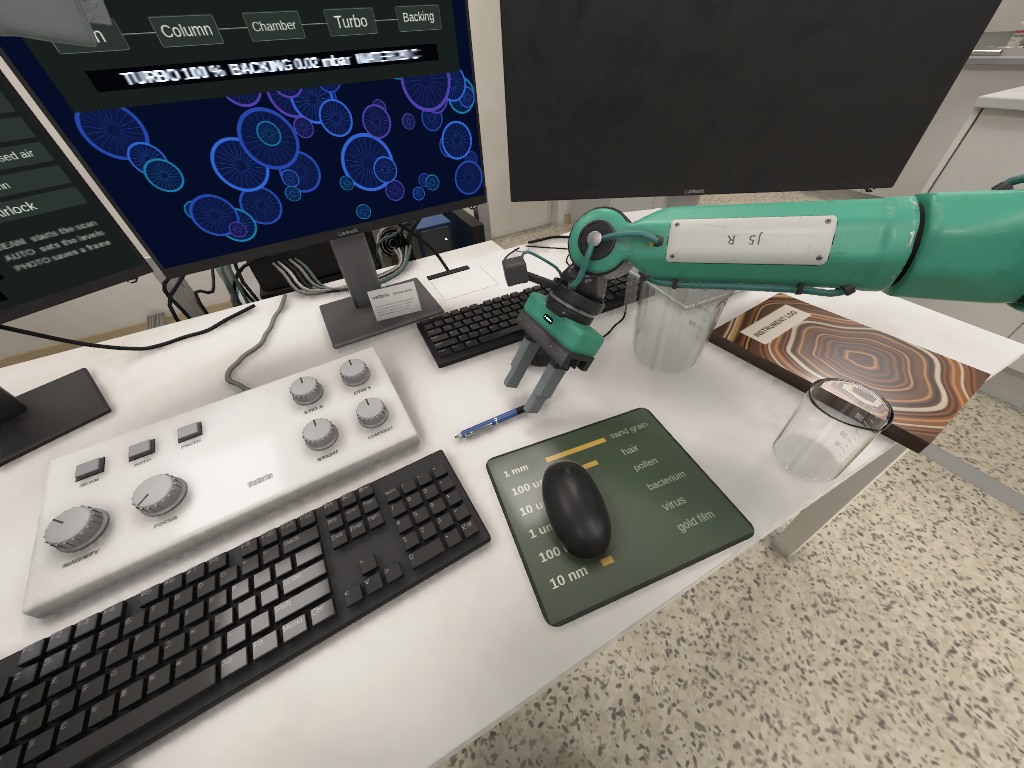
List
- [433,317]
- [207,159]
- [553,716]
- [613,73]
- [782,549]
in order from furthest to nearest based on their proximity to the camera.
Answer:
[782,549], [553,716], [433,317], [613,73], [207,159]

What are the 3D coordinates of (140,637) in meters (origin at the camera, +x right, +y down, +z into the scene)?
(-0.325, 0.222, 0.325)

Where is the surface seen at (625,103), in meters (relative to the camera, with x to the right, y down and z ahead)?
(0.169, -0.419, 0.555)

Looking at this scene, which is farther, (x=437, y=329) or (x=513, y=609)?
(x=437, y=329)

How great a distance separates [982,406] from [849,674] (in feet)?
4.190

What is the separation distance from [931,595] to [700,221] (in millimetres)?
1303

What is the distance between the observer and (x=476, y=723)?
28.7 cm

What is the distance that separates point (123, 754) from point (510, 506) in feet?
1.144

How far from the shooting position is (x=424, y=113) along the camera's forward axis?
567 millimetres

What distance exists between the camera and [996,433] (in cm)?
131.2

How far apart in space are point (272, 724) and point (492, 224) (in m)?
2.866

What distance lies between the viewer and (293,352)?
656 millimetres

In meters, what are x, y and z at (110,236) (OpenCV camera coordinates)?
(-0.579, -0.213, 0.536)

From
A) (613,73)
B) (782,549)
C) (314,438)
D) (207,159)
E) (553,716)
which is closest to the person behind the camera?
(314,438)

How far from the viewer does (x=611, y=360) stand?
0.591 meters

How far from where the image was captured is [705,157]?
59.5 centimetres

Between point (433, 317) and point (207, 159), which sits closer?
point (207, 159)

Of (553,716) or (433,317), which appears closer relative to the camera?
(433,317)

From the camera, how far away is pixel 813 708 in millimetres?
820

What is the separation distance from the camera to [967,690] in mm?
827

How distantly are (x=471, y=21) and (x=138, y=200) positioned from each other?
2.343m

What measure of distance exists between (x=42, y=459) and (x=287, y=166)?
523 millimetres

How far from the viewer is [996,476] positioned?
3.917 ft
